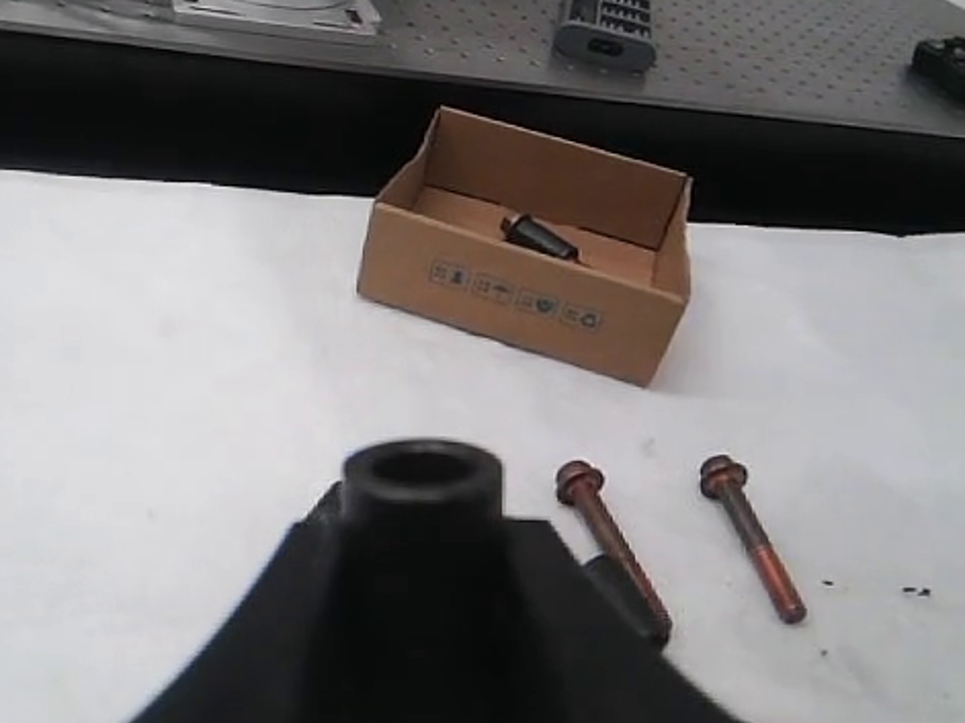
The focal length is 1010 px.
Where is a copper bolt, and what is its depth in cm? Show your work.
Pixel: (724, 476)
Opposite edges: (714, 458), (784, 622)
Size in the image = √((784 − 714)² + (622 − 458)²) = 178 px
True size ≈ 7.1 cm
Depth = focal length × true size ÷ size in the image = 1010 × 7.1 ÷ 178 = 40.3 cm
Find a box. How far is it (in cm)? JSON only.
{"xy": [605, 312], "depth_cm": 46.2}
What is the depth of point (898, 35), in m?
0.96
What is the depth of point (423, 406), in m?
0.43
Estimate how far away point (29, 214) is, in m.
0.50
